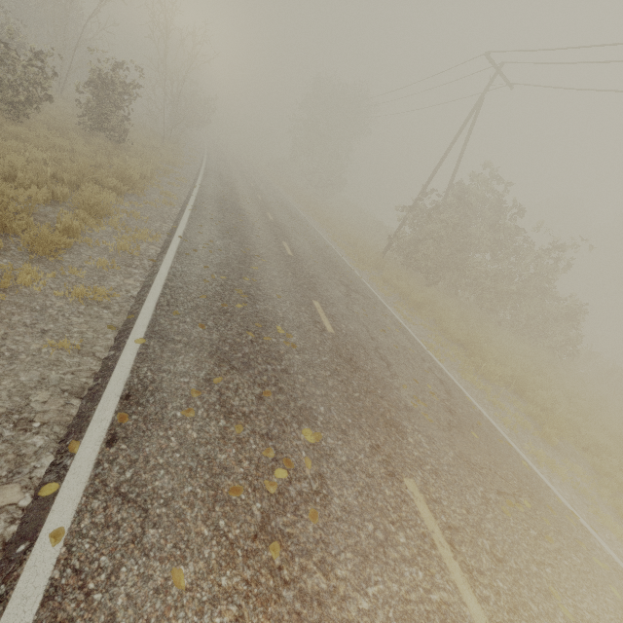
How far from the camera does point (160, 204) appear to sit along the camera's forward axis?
1059 centimetres

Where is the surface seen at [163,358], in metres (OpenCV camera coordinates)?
(-2.00, 0.64, 4.19)

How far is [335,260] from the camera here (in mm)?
13922

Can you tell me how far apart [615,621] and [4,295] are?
8.50 metres

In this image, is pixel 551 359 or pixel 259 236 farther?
pixel 551 359

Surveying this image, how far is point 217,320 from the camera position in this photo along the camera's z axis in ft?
18.0

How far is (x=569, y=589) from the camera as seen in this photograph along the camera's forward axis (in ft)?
12.2

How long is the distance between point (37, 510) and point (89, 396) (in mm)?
1216

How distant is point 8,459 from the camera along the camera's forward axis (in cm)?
264

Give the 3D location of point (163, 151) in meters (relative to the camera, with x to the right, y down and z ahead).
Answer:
(-8.82, -9.52, 18.52)

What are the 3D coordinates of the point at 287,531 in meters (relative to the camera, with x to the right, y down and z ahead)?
(-0.22, 2.04, 2.88)

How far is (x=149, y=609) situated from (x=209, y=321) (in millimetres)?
3815

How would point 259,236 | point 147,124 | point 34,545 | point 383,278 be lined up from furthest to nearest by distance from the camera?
1. point 147,124
2. point 383,278
3. point 259,236
4. point 34,545

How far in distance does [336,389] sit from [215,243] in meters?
5.91

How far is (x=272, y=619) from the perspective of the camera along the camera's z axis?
2.30m

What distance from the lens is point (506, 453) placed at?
19.5 feet

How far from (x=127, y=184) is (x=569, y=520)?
13481 mm

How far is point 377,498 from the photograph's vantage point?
3.60 meters

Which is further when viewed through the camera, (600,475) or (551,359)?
(551,359)

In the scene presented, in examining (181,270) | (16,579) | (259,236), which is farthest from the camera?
(259,236)

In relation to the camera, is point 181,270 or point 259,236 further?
point 259,236
